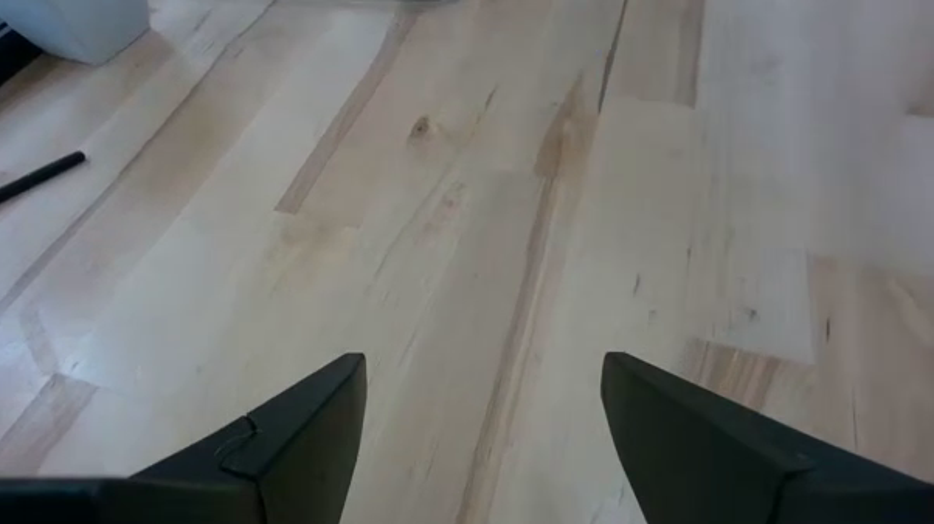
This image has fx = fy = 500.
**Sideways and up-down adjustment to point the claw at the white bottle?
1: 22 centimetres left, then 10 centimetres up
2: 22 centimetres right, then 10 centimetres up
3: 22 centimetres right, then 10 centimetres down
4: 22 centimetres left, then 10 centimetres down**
1: 22 centimetres left, then 10 centimetres up

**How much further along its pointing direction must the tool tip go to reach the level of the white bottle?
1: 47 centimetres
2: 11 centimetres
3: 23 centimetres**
3: 23 centimetres

